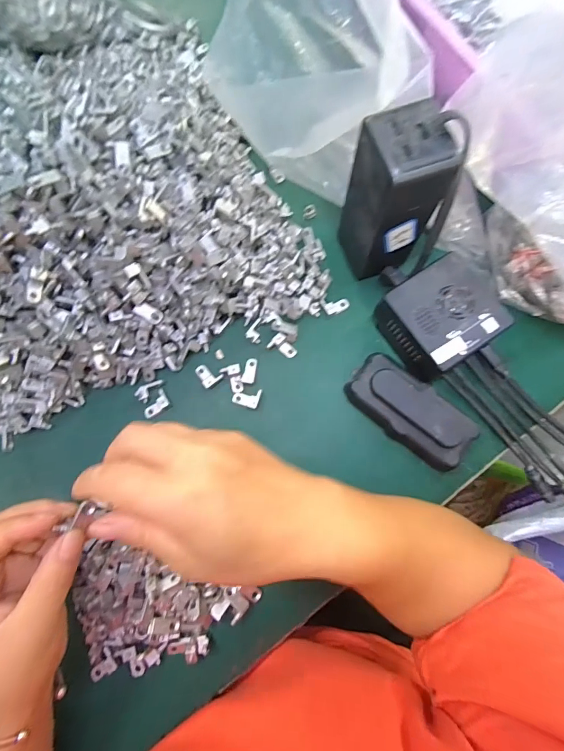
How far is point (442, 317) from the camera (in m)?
0.290
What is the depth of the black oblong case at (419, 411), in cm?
31.0
